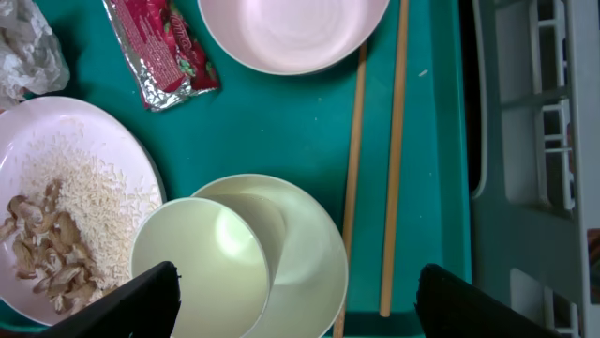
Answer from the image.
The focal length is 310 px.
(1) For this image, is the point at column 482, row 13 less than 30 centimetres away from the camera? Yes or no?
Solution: yes
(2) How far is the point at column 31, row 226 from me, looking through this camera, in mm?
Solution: 250 millimetres
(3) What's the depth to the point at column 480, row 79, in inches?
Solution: 7.1 inches
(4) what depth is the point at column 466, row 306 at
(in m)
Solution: 0.069 metres
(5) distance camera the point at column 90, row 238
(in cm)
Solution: 24.5 centimetres
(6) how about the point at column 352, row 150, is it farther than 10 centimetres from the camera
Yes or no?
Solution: yes
